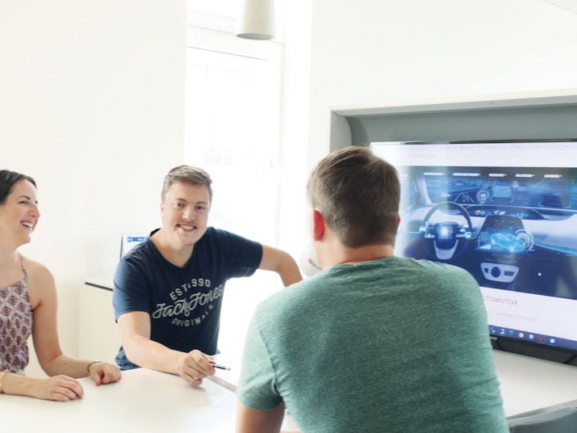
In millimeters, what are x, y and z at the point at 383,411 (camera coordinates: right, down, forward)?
(144, 295, 1114)

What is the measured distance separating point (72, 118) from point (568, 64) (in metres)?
5.36

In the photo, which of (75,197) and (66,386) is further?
(75,197)

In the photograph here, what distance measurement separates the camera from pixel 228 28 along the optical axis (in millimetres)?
4458

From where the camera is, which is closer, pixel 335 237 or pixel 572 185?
pixel 335 237

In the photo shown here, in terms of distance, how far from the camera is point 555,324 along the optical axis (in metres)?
2.35

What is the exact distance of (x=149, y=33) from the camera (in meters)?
3.94

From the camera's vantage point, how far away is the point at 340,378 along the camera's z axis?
1134 millimetres

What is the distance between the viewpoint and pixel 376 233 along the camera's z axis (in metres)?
1.29

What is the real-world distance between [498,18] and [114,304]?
5.02 meters

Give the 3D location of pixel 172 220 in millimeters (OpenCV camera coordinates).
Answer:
(-356, 14, 2251)

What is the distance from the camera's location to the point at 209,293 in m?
2.34

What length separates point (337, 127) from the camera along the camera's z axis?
305cm

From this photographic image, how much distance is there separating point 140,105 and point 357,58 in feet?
5.66

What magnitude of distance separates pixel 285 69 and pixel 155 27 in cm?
112

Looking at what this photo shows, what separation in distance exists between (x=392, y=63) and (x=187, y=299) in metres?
3.46

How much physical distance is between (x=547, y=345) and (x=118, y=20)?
104 inches

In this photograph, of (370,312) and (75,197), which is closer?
(370,312)

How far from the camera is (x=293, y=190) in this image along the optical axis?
477 centimetres

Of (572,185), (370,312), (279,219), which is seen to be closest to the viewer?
(370,312)

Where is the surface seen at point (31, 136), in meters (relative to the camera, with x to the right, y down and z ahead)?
(-1.22, -0.38, 3.47)

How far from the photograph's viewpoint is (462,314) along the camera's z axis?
4.01 feet

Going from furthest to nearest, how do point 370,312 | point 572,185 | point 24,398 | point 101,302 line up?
point 101,302, point 572,185, point 24,398, point 370,312
